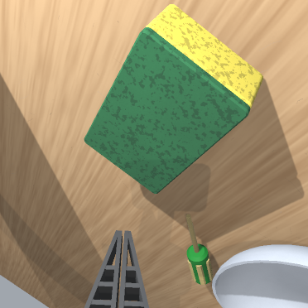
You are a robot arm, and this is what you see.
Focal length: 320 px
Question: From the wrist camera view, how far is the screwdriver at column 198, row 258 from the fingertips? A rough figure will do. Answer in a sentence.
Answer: From the fingertips, the distance to the screwdriver at column 198, row 258 comes to 22 centimetres.

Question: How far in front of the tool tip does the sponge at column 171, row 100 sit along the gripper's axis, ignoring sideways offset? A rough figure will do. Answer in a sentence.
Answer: Depth-wise, along the approach, the sponge at column 171, row 100 lies in front of the fingers by 9 centimetres.

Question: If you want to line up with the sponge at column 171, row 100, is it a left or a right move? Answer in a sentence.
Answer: Aligning the TCP with the sponge at column 171, row 100 requires a shift to the right.

